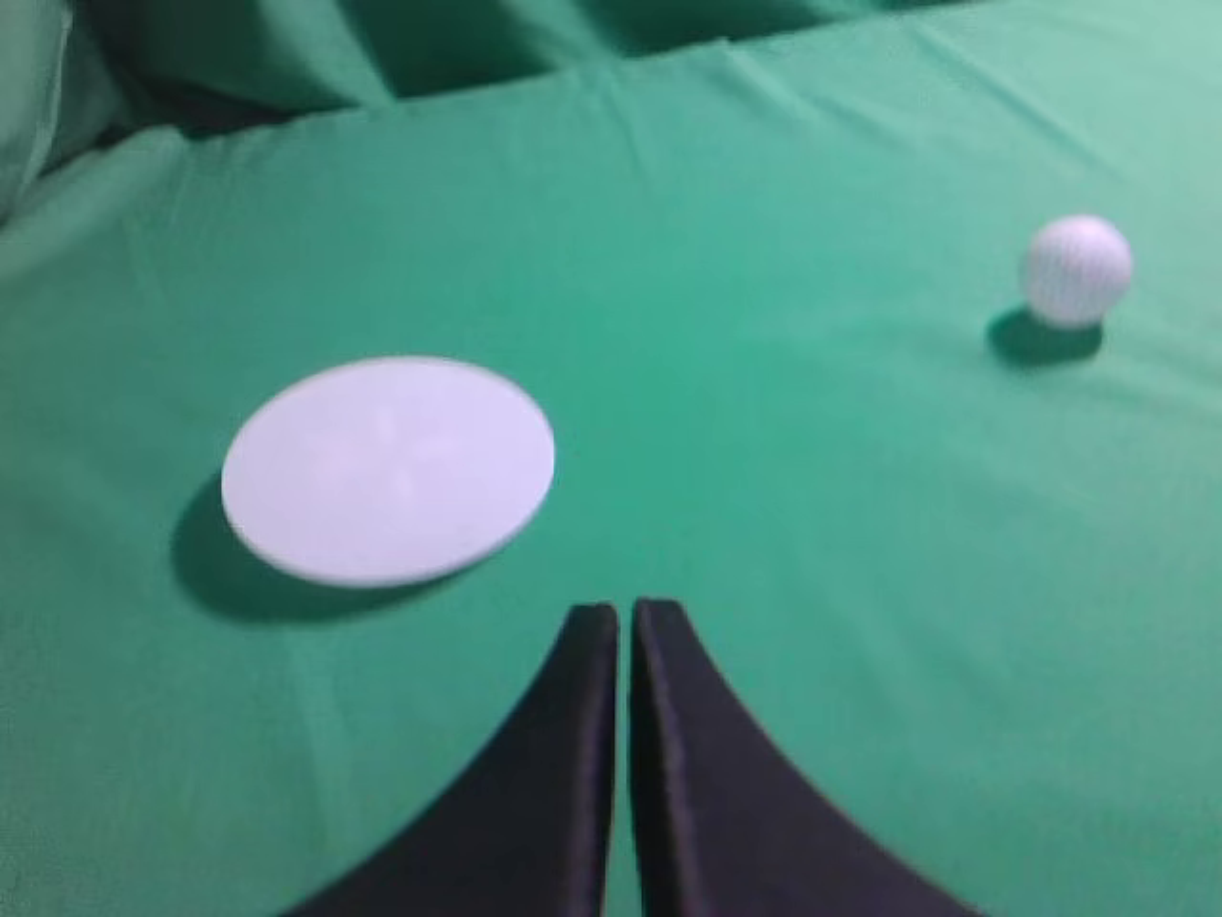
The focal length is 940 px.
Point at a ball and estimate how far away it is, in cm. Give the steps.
Position in the image: (1079, 258)
Edges: (1077, 216), (1077, 327)
Span in the image = 327 − 216 = 111 px
Physical span ≈ 4.1 cm
Depth = focal length × physical span ÷ span in the image = 940 × 4.1 ÷ 111 = 34.7 cm
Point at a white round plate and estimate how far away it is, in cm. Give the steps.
Position in the image: (392, 469)
Edges: (224, 472), (552, 472)
Span in the image = 552 − 224 = 328 px
Physical span ≈ 11.9 cm
Depth = focal length × physical span ÷ span in the image = 940 × 11.9 ÷ 328 = 34.1 cm
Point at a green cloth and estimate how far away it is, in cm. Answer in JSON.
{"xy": [936, 543], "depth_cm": 29.5}
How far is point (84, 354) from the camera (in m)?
0.439
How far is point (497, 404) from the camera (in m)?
0.368
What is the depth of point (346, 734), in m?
0.266
